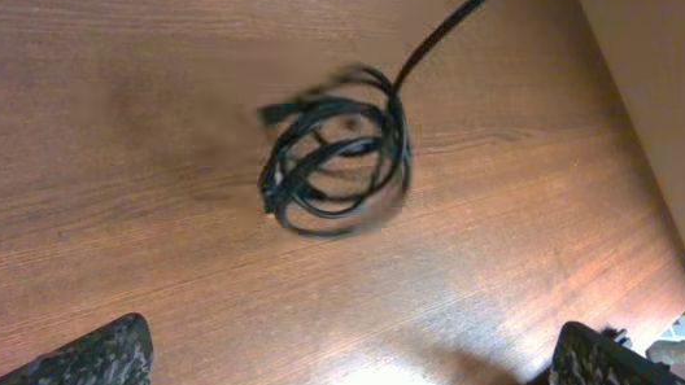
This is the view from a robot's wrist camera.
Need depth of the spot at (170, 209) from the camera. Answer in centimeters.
I'd say 36.9 cm.
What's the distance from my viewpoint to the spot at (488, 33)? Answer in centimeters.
It's about 68.3 cm away.
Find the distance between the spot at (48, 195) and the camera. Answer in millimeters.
Roughly 329 mm.
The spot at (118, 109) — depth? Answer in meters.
I'd say 0.372 m.
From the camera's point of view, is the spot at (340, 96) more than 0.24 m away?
Yes.
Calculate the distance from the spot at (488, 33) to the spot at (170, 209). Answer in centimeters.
About 57.2 cm.
